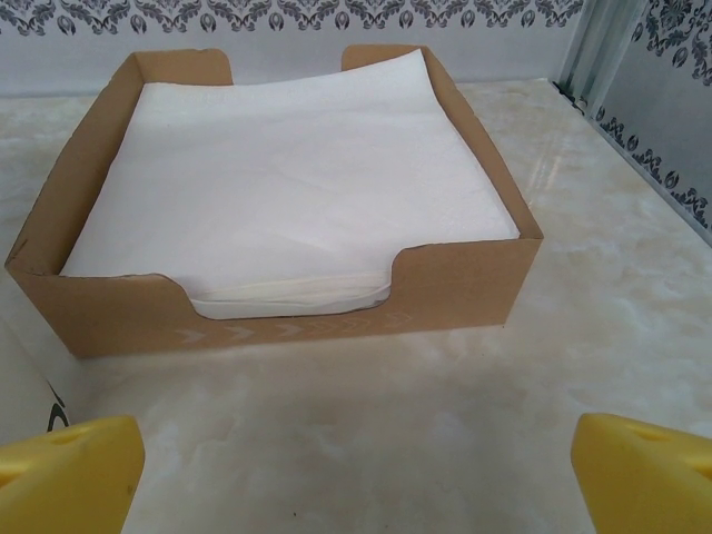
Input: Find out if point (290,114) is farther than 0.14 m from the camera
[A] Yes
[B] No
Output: [A]
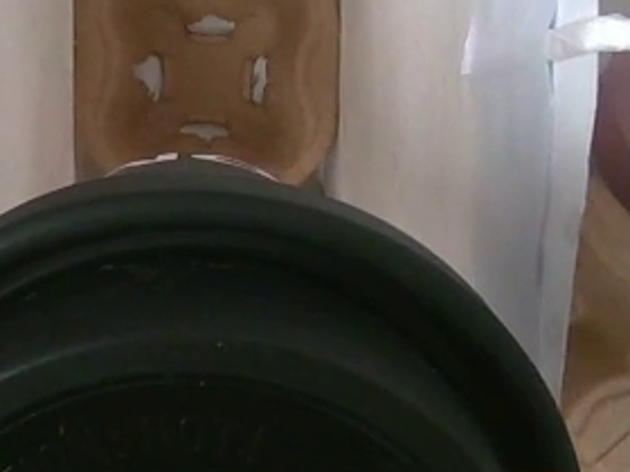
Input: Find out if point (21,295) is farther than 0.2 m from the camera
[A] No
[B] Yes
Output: [A]
